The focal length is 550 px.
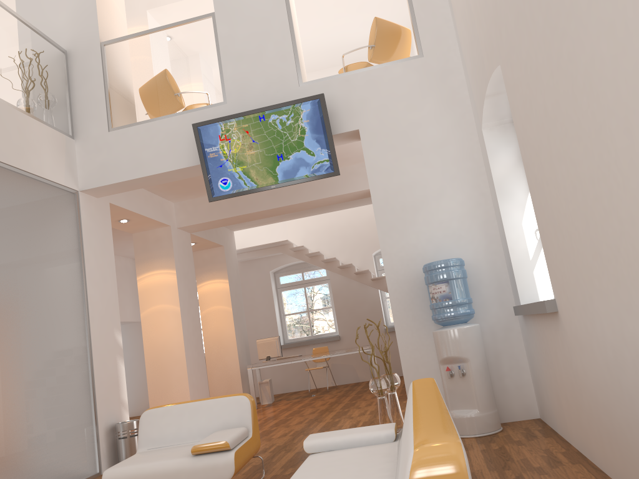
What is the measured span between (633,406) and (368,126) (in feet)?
12.4

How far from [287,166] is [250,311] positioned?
23.2 ft

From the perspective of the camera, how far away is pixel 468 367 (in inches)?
183

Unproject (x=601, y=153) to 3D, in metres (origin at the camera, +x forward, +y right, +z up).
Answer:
(2.24, 1.14, 0.35)

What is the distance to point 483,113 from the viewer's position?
4845mm

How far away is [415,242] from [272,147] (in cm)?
172

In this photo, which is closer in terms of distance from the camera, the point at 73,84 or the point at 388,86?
the point at 388,86

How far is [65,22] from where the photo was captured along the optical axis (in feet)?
21.3

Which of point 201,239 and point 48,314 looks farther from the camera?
point 201,239

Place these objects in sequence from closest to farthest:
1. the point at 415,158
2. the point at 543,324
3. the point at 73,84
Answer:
the point at 543,324 < the point at 415,158 < the point at 73,84

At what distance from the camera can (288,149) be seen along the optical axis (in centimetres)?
556

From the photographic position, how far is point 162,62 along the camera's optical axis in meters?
6.18

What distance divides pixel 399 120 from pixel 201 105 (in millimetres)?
2155

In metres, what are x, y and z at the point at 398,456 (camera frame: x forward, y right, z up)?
(2.68, 0.38, -1.05)

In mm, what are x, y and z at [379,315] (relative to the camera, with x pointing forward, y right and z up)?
(11611, 1263, -1604)

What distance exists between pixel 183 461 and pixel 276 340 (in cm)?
636

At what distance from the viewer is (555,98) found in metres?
2.71

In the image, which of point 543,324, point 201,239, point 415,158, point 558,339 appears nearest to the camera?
point 558,339

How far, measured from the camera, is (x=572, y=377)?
3.43 m

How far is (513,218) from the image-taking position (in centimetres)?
489

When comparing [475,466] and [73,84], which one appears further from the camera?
[73,84]

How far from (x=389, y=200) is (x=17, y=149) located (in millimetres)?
3584

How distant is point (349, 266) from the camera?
1103 cm
